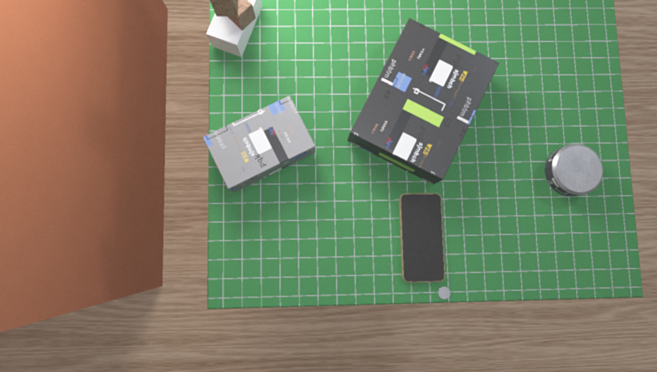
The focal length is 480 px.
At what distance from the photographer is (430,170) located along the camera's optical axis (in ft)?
2.439

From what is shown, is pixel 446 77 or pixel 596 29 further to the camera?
pixel 596 29

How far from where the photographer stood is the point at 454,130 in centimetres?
75.2

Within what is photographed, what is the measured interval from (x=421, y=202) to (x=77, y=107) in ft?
2.134

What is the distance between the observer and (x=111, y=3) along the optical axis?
1.044 meters

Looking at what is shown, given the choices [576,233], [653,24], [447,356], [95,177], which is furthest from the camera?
[653,24]

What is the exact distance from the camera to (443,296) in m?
0.780

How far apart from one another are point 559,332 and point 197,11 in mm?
1450

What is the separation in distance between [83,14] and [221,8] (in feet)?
1.266

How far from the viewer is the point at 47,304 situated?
77.3 cm

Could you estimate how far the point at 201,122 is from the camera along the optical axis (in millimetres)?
1428

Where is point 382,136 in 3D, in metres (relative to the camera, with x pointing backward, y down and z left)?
(-0.747, -0.077, -0.084)

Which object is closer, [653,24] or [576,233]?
[576,233]

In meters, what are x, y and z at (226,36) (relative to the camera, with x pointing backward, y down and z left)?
(-0.769, -0.241, 0.164)

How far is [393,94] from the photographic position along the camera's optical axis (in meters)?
0.756

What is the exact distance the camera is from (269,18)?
829 mm

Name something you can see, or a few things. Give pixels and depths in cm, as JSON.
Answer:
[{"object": "can", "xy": [573, 170], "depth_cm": 77.9}, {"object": "phone", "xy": [421, 238], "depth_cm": 78.4}, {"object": "box", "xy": [423, 102], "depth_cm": 75.6}]

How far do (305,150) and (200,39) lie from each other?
0.888m
